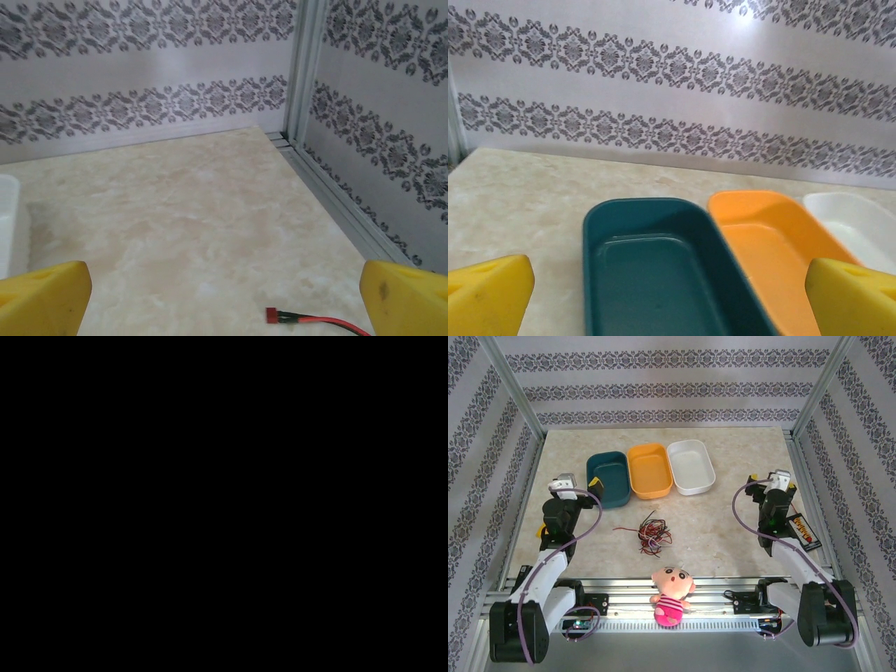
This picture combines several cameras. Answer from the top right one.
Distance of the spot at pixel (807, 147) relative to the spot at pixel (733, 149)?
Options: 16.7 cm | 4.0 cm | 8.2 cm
16.7 cm
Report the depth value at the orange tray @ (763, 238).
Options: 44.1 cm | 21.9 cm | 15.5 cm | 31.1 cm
44.1 cm
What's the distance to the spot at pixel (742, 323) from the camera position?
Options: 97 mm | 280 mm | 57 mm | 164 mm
280 mm
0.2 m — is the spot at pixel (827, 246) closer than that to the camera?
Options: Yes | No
No
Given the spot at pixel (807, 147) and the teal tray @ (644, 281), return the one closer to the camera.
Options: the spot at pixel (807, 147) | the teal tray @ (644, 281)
the teal tray @ (644, 281)
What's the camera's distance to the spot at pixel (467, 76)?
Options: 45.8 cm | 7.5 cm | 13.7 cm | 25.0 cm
45.8 cm
